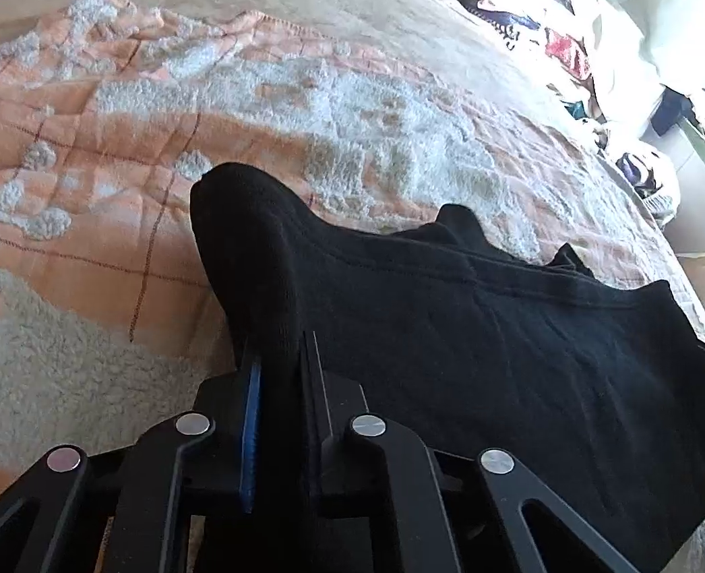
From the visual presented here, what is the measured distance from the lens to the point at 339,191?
0.248 metres

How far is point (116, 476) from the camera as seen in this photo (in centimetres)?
6.1

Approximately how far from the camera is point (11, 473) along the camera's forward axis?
0.091 metres

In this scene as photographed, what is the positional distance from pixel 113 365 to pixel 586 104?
1.942 m

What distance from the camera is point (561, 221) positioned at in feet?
1.251

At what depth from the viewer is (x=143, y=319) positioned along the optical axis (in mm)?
144

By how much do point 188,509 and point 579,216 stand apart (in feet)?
1.551

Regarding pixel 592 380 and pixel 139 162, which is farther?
pixel 592 380

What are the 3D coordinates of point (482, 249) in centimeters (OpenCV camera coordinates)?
(8.0, -2.1, 24.4)

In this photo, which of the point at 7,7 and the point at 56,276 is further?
the point at 7,7

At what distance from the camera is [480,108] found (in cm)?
49.1

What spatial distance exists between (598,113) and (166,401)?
6.522 ft

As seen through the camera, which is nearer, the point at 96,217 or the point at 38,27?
the point at 96,217

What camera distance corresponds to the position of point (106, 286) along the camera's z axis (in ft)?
0.468

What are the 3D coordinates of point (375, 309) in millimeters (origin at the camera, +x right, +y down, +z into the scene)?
(10, 10, 175)

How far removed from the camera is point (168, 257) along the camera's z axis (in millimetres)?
164

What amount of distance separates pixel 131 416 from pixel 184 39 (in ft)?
0.967

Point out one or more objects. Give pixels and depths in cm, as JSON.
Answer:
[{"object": "black garment", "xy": [481, 329], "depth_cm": 19.3}]
